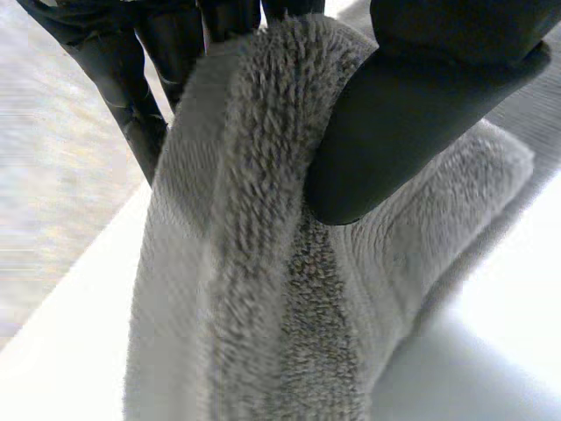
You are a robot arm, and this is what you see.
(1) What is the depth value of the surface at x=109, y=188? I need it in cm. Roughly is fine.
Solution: Its depth is about 59cm.
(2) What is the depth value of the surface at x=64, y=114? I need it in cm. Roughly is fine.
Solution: Its depth is about 53cm.
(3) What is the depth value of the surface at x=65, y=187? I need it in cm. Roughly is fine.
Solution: Its depth is about 55cm.
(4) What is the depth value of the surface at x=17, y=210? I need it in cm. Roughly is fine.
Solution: Its depth is about 53cm.
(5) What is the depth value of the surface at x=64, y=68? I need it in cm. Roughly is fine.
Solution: Its depth is about 52cm.
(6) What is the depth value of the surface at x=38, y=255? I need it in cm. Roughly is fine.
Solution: Its depth is about 56cm.
